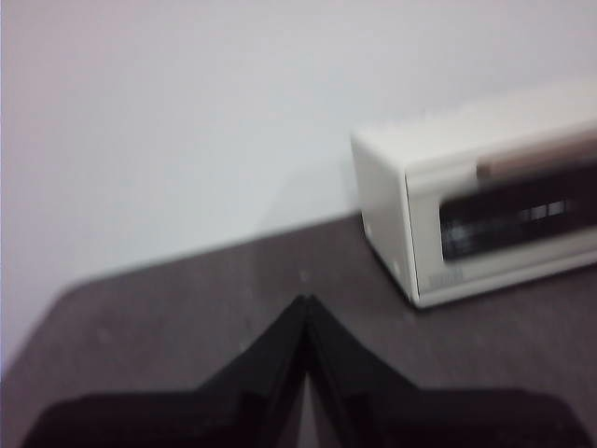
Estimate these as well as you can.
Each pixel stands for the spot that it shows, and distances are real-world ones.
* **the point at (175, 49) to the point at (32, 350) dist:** 0.518 meters.
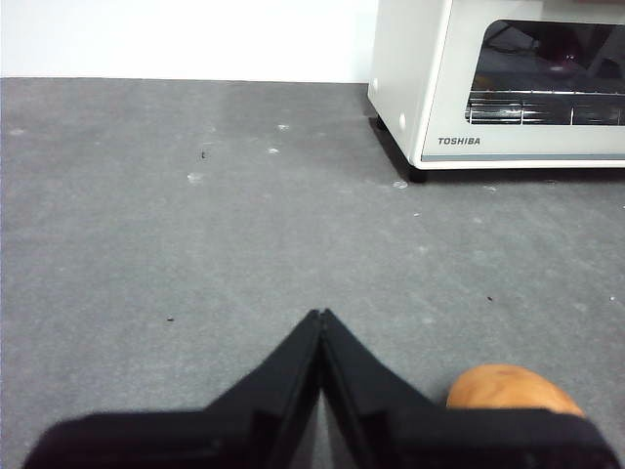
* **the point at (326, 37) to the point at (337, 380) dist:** 0.705 meters.
